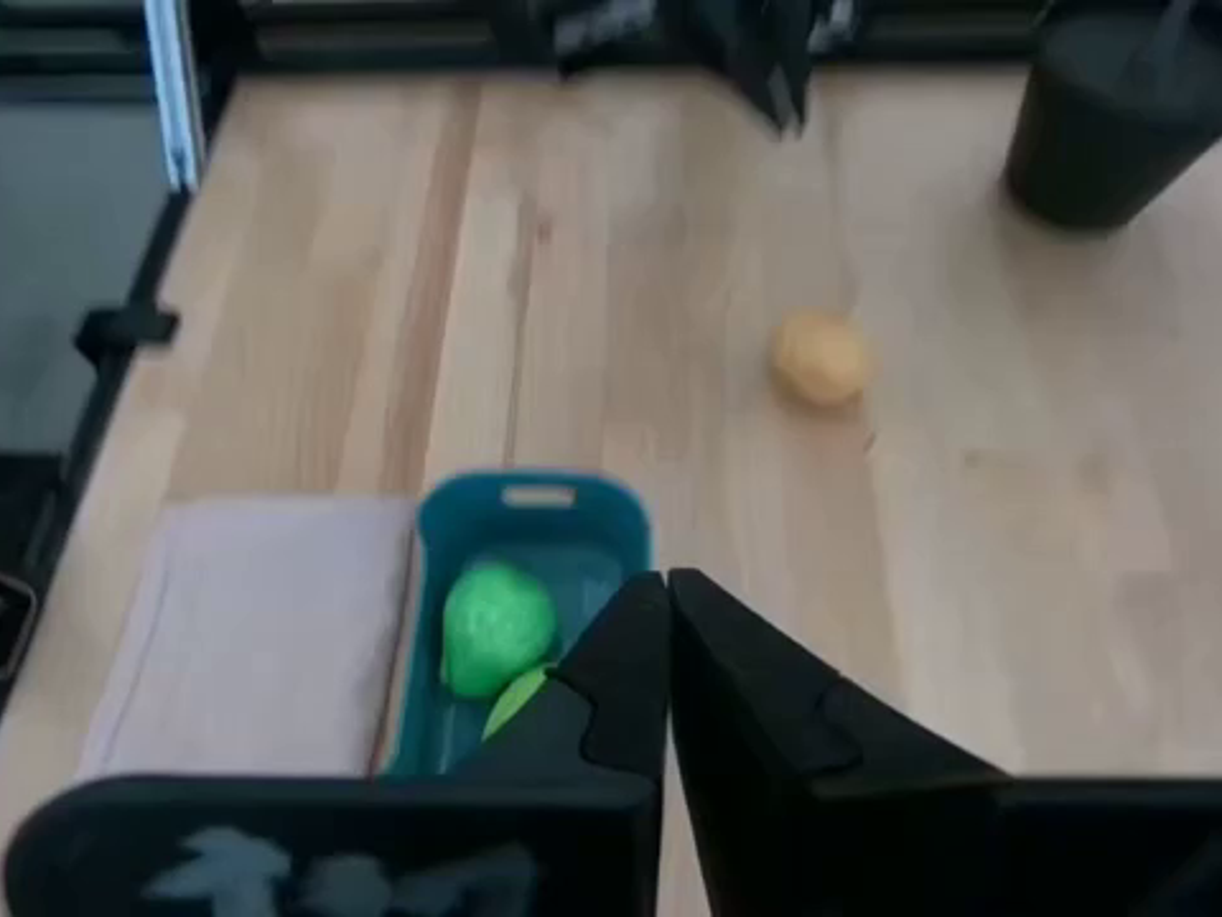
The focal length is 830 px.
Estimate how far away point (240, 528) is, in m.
0.399
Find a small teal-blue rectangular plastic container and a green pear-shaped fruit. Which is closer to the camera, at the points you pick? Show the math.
Small teal-blue rectangular plastic container: pixel (558, 523), depth ~ 38.3 cm
Green pear-shaped fruit: pixel (502, 610), depth ~ 34.2 cm
Compare the depths: 34.2 < 38.3
Closer to the camera: green pear-shaped fruit
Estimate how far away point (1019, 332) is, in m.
0.453
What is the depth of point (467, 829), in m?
0.034
